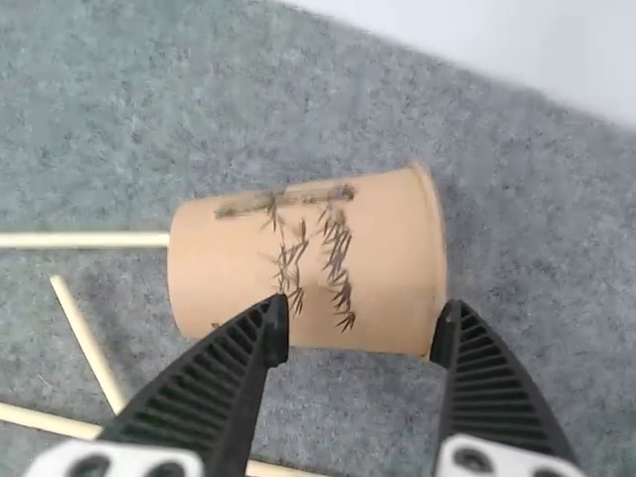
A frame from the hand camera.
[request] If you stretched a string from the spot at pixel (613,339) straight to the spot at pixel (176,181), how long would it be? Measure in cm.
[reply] 21.8 cm
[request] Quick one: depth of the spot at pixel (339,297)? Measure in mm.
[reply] 143 mm
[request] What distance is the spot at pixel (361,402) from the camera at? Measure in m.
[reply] 0.190 m
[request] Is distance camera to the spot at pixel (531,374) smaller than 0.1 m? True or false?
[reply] False
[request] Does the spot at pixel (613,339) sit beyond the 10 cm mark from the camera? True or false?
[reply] True
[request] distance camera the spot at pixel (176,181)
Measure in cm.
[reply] 21.2 cm
